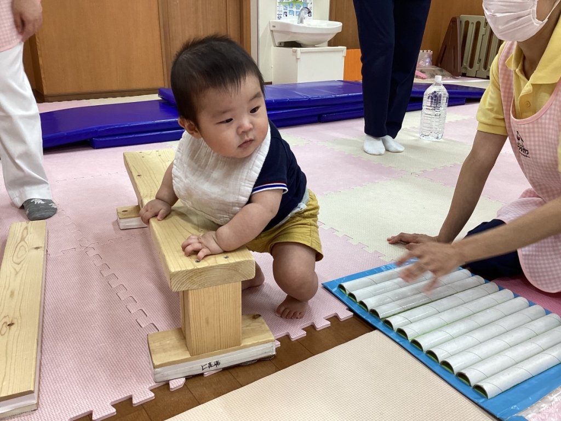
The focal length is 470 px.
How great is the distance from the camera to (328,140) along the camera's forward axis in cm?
276

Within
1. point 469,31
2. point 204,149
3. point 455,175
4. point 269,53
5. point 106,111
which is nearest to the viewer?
point 204,149

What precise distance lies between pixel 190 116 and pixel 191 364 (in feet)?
1.63

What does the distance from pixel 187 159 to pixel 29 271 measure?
1.78ft

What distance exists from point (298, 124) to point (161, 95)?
0.96 metres

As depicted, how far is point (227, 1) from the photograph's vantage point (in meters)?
4.29

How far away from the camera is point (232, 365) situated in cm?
97

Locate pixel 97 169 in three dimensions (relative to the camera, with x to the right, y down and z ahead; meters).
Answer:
(-0.86, -0.19, 2.19)

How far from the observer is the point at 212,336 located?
93 cm

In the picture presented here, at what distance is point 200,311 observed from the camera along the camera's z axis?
0.89 meters

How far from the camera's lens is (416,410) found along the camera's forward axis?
85 centimetres

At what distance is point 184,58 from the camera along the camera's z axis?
2.93 feet

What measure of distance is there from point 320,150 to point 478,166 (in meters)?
1.33

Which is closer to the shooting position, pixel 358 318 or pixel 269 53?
pixel 358 318

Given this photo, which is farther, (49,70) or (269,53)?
(269,53)

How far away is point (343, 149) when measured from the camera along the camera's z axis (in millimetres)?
2545

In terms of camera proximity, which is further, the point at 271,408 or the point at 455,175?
the point at 455,175

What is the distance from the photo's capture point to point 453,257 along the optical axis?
0.86 meters

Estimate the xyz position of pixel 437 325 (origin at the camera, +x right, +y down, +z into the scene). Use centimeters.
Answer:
(36, 26, 105)

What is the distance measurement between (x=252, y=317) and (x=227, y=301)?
0.17 m

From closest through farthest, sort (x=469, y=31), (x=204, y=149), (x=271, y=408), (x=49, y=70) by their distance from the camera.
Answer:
(x=271, y=408)
(x=204, y=149)
(x=49, y=70)
(x=469, y=31)

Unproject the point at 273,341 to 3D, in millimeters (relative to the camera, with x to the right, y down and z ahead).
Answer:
(-15, 279, 989)

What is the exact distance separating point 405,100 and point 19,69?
184 cm
